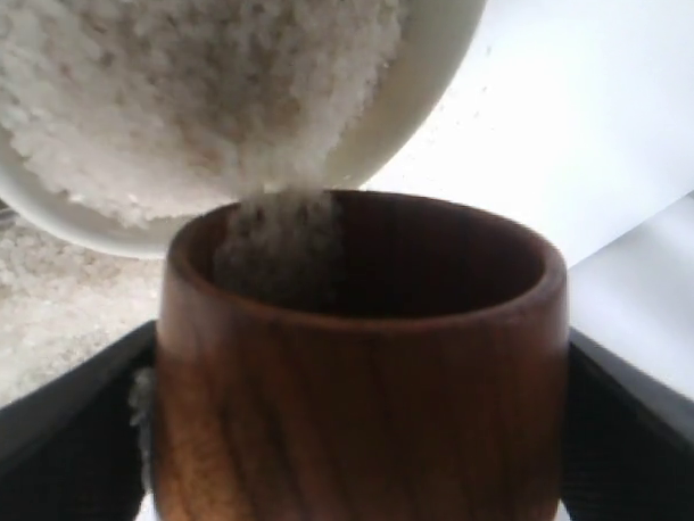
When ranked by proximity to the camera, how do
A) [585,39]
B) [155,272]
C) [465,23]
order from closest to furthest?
[465,23]
[155,272]
[585,39]

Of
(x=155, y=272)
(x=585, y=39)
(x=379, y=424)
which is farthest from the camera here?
(x=585, y=39)

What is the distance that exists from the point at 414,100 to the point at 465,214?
6.7 cm

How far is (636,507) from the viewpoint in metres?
0.083

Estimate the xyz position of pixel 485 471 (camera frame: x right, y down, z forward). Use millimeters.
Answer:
(18, 28, 77)

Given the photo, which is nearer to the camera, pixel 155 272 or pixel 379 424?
pixel 379 424

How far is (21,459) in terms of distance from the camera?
0.223 feet

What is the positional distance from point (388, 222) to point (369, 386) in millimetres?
72

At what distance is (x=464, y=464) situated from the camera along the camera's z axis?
2.94 inches

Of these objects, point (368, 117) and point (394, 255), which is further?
point (368, 117)

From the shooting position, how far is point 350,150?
0.185 meters

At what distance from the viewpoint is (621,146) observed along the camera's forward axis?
0.454m

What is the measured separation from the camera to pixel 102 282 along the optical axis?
184 mm

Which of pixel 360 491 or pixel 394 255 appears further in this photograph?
pixel 394 255

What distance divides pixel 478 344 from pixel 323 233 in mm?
65

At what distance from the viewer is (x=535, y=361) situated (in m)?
0.081

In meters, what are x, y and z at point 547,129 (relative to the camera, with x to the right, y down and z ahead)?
(0.129, -0.085, 0.360)

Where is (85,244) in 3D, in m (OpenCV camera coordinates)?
(-0.063, -0.004, 0.137)

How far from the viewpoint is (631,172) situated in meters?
0.520

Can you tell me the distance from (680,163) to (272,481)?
638 mm

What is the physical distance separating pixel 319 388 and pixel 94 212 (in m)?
0.097

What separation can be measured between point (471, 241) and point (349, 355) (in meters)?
0.065

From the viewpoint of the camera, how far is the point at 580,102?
358 millimetres
